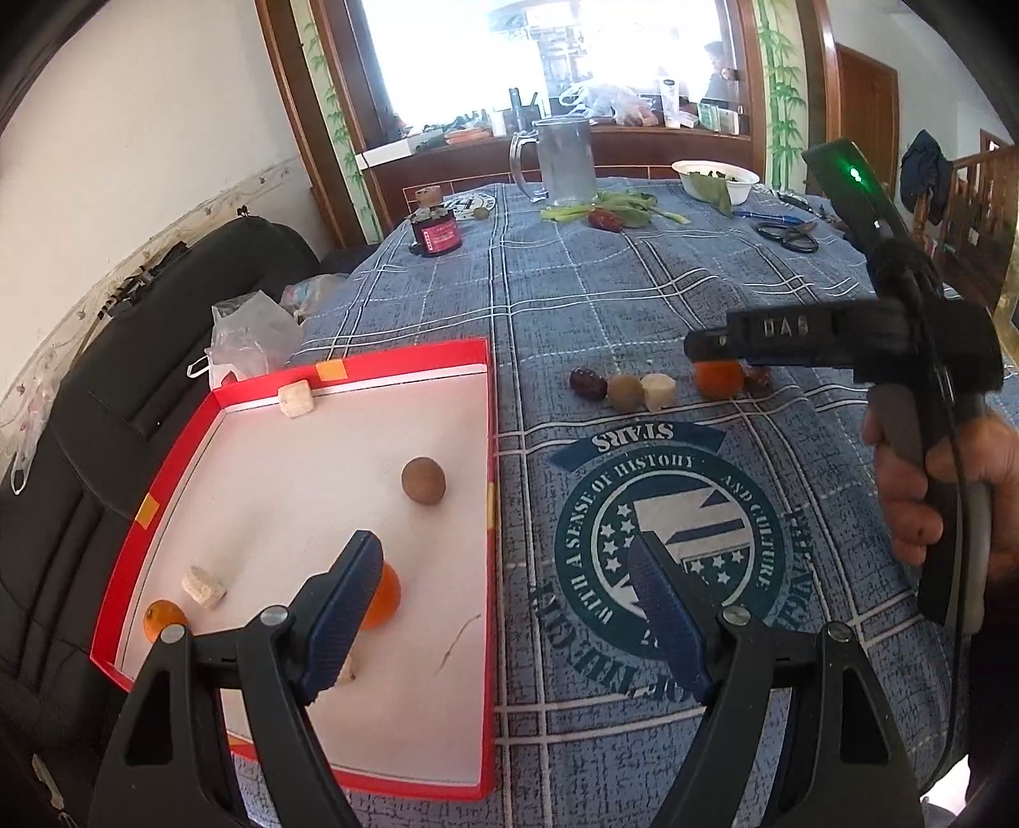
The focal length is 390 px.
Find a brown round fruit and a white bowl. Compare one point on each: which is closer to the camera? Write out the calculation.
Brown round fruit: at (422, 478), depth ≈ 19.4 cm
White bowl: at (744, 179), depth ≈ 46.1 cm
Depths: 19.4 < 46.1
Closer to the camera: brown round fruit
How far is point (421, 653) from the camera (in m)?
0.15
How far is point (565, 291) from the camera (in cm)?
33.9
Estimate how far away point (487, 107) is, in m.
0.96
